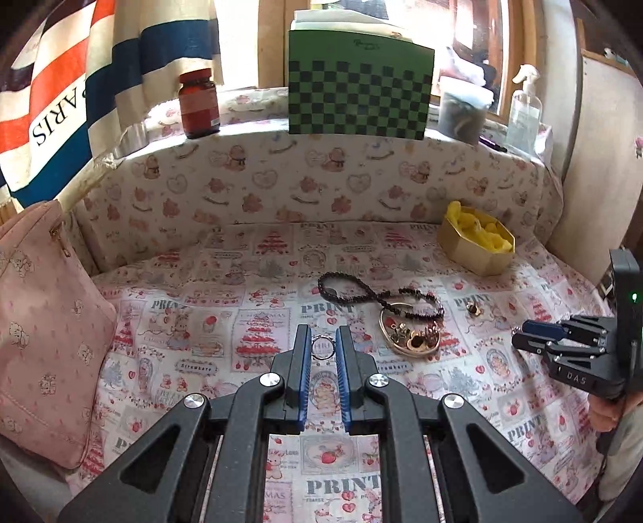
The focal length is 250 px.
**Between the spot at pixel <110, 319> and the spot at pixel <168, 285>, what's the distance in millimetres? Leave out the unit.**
94

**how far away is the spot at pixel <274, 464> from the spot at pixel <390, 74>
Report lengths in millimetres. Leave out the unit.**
382

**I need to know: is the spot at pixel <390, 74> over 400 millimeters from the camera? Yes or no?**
no

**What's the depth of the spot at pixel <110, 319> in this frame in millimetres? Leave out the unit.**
208

